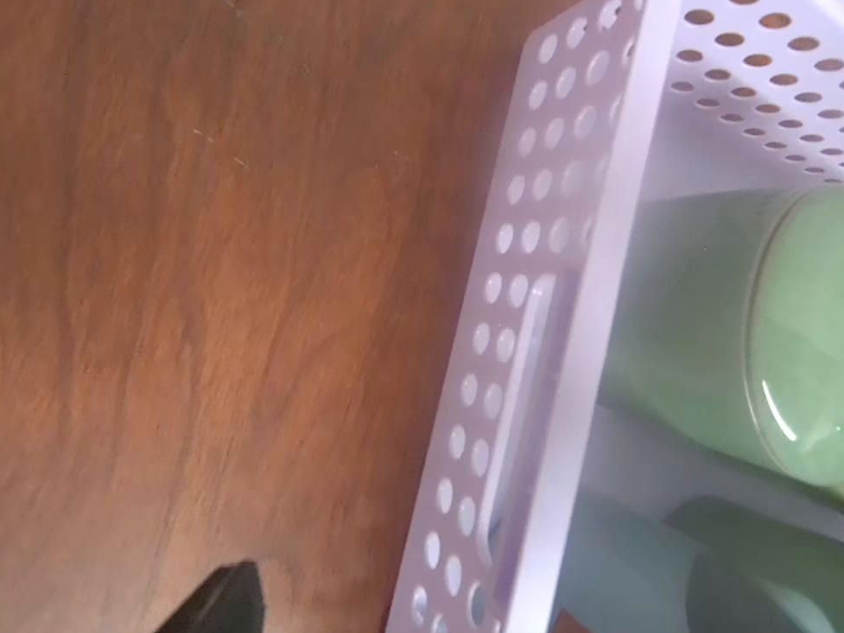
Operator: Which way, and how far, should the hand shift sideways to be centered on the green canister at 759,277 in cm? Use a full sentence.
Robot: The lateral shift required before the jaws line up with the green canister at 759,277 is 7.1 cm to the right.
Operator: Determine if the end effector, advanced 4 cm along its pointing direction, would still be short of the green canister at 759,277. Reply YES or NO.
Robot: YES
